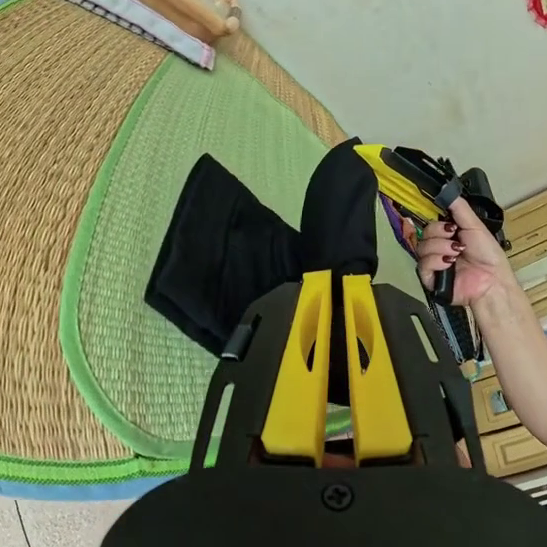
### Which is closer to where the photo was taken from, the point at [310, 112] or the point at [146, 443]?
The point at [146, 443].

### From where the camera is, is the point at [407, 89] the more distant one compared to the point at [449, 51]? True or false?
True.

### Checking: how far is the point at [393, 265] from my camera right now in inches?
37.8 inches.

### Which is nearer in depth, the point at [464, 138] or the point at [397, 400]?
The point at [397, 400].

### The point at [397, 400] to the point at [393, 265], how far in inches?
38.7 inches.

### what is distance between the point at [146, 443] and the point at [407, 89]
Answer in inches.
56.8 inches.

### How far from the point at [464, 138] is the point at [310, 112] in inches?
39.1 inches.

